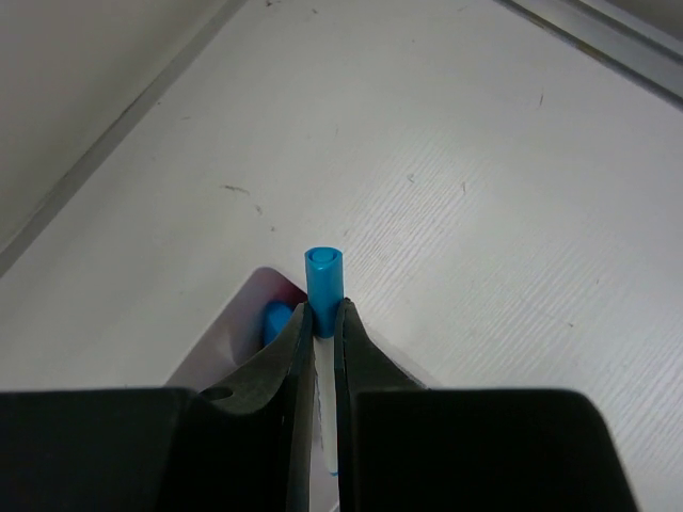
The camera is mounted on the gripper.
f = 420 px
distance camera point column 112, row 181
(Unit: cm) roughly 37.3 cm
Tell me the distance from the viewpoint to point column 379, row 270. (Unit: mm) roughly 322 mm
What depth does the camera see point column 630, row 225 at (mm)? roughly 298 mm
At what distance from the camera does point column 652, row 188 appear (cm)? roughly 30.0 cm
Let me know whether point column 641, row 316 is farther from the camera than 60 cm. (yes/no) no
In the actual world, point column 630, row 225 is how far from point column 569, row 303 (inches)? roughly 2.8 in
